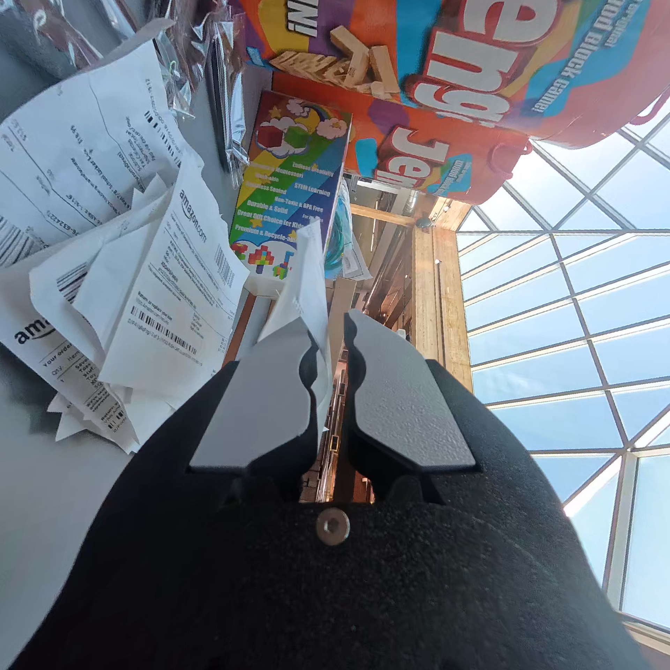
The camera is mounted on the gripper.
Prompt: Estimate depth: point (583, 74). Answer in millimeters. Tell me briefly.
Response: The z-distance from the camera to point (583, 74) is 172 mm.

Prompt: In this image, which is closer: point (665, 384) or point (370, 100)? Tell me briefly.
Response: Of point (370, 100) and point (665, 384), the one nearer the lens is point (370, 100).

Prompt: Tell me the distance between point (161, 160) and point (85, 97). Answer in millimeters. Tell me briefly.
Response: As the crow flies, point (161, 160) to point (85, 97) is 41 mm.

